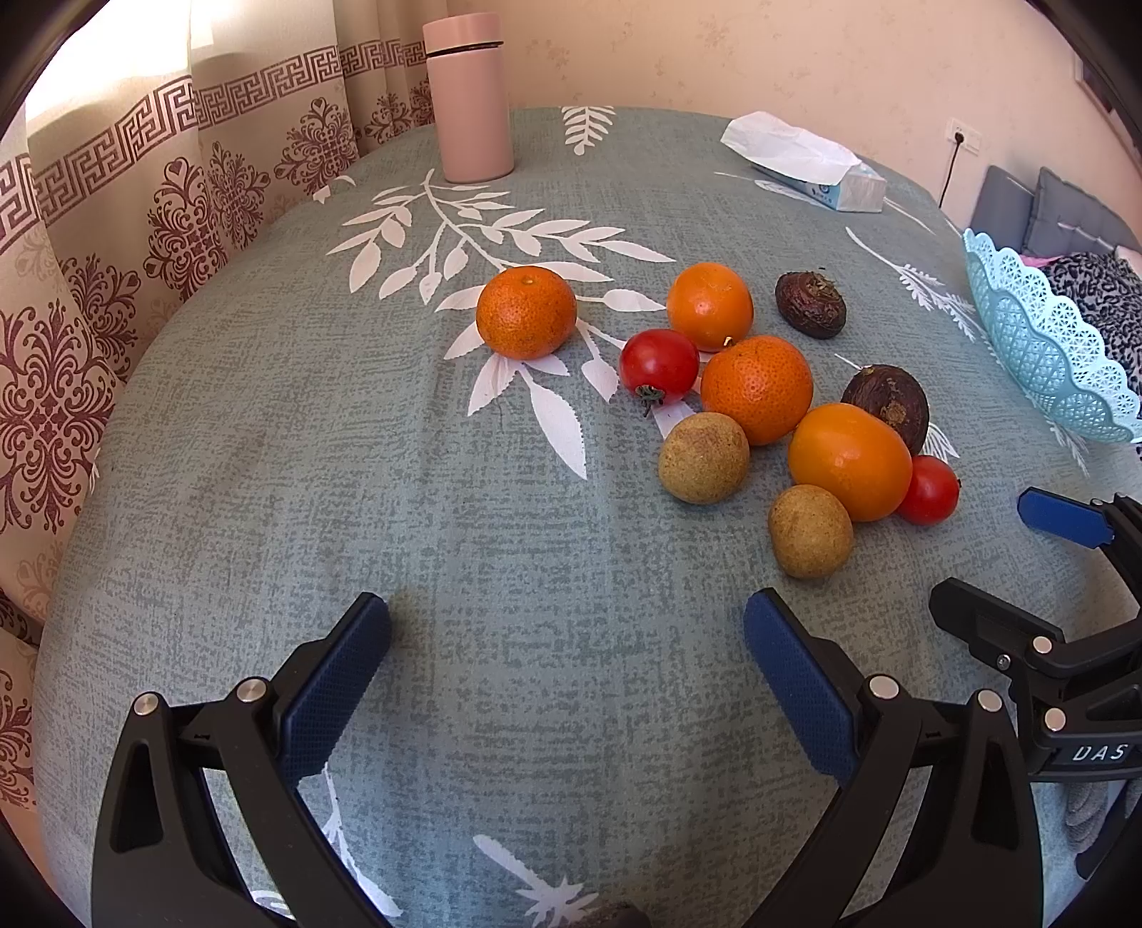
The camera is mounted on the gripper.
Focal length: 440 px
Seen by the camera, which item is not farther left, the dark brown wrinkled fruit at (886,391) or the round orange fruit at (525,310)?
the dark brown wrinkled fruit

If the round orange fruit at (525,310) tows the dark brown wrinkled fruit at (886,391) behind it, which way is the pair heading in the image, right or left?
left

